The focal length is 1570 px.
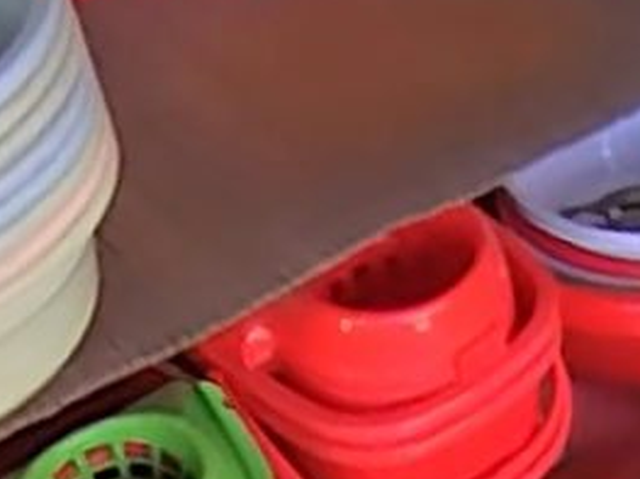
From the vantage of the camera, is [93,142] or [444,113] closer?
[93,142]

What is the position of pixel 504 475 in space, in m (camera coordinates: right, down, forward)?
(0.177, 0.226, 1.488)

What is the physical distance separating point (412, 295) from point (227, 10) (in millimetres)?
321

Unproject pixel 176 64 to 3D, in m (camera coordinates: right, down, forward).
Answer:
(-0.101, -0.124, 1.155)

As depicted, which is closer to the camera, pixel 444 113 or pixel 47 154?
pixel 47 154

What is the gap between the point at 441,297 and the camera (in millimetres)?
1362

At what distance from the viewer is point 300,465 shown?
4.661 feet

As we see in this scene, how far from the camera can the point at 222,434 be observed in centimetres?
138.7

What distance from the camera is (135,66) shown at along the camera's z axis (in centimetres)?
114.5

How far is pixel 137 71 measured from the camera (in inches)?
45.05

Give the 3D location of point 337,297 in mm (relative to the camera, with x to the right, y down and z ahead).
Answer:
(16, 52, 1411)

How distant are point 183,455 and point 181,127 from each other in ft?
1.221

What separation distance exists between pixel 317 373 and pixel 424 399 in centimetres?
9.7

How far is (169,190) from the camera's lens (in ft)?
3.322

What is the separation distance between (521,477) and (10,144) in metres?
0.826

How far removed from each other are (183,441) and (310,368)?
12.6 centimetres

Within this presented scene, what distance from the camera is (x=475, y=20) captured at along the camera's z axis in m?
1.210

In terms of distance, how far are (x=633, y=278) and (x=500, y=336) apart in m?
0.381

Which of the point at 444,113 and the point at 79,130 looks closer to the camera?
the point at 79,130

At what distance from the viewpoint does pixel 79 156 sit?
86.6 cm

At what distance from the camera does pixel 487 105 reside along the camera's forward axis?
104.3 cm
